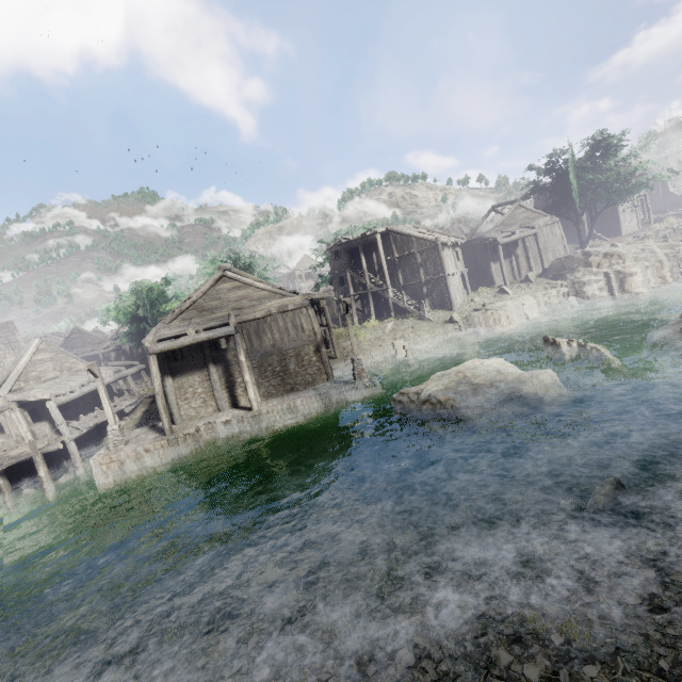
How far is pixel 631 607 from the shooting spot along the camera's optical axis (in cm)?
484

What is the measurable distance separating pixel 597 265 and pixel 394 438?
28104 millimetres

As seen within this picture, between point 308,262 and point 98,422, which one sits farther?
point 308,262

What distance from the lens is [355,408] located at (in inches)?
747

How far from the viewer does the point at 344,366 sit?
26.8 metres

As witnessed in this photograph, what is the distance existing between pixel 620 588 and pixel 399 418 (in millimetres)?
10930

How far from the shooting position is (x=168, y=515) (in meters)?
12.9

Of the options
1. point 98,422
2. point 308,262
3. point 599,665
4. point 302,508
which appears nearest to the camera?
point 599,665

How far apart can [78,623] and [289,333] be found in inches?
627

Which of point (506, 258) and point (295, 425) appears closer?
point (295, 425)

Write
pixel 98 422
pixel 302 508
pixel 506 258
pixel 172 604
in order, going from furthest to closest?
1. pixel 506 258
2. pixel 98 422
3. pixel 302 508
4. pixel 172 604

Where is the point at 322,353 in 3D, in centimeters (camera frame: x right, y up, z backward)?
(-124, -81, -2264)

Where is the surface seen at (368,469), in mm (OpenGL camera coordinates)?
(979, -4628, -12289)

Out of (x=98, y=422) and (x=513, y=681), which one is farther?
(x=98, y=422)

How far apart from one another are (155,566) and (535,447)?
12089 millimetres

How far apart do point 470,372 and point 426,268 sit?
19.5m

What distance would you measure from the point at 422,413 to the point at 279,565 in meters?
7.74

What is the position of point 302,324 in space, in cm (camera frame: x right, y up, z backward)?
(-254, 108, -2225)

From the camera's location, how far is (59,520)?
49.8ft

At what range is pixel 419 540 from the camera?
7844 mm

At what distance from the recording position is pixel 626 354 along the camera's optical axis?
54.9 feet

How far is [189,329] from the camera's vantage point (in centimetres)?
1859

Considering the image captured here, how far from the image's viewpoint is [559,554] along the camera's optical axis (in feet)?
20.5
